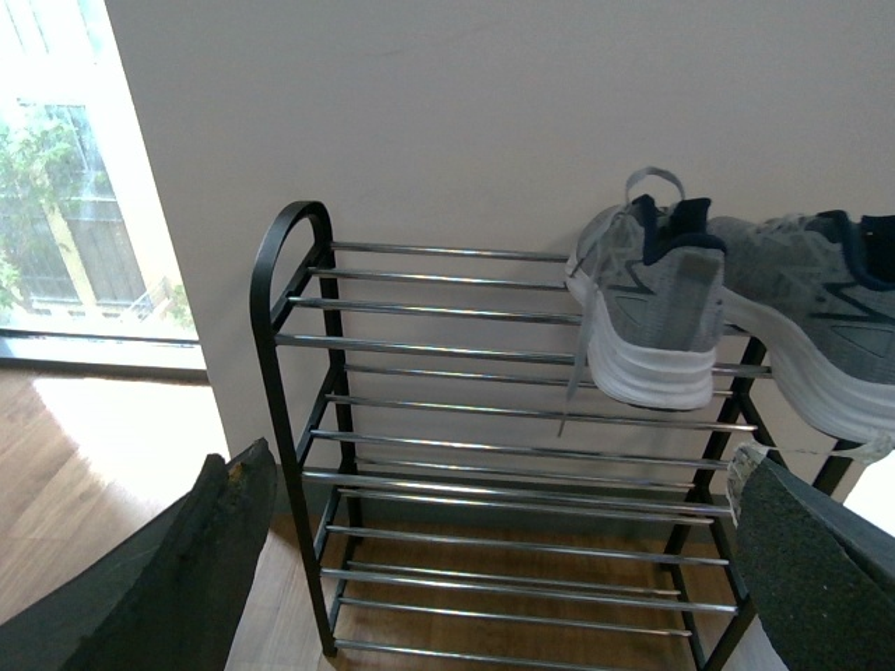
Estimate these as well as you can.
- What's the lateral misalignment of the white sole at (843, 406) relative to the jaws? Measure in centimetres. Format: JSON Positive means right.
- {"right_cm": 22.4}
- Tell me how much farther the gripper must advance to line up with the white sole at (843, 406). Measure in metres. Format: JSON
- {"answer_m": 0.184}
